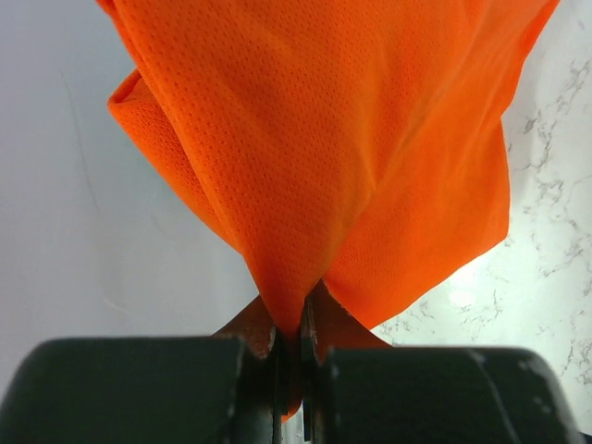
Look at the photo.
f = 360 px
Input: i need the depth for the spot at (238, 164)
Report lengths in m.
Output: 0.088 metres.
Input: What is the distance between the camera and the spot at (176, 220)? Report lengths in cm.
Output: 34.9 centimetres.
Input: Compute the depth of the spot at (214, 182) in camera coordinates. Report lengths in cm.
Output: 8.7 centimetres.
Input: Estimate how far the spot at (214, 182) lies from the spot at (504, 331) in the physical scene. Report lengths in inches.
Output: 13.9 inches.
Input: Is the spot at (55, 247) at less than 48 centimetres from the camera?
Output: Yes.
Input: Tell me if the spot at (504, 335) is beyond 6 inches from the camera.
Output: Yes.
